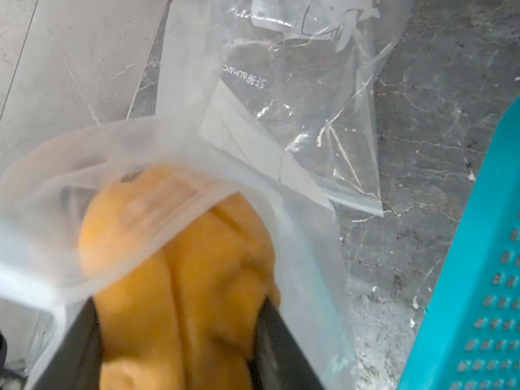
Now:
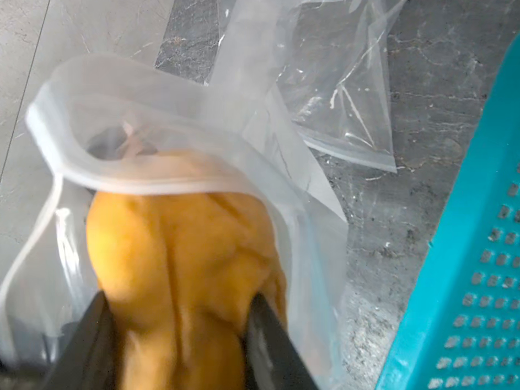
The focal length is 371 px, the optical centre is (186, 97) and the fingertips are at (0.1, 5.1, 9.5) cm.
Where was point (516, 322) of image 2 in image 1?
[505, 382]
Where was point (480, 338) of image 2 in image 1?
out of view
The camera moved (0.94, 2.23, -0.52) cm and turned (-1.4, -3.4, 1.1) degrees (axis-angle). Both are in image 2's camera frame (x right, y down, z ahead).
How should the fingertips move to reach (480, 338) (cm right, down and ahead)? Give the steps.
In image 1: out of view, so can't triangulate
Depth ≈ 18.5 cm
Right of the camera ≈ 14.7 cm
Down from the camera ≈ 11.2 cm
Offset = (right, down, depth) - fingertips = (14.7, 11.2, 18.5) - (0.1, 5.1, 9.5) = (14.6, 6.1, 9.0) cm
Is that point where the fingertips would close? no
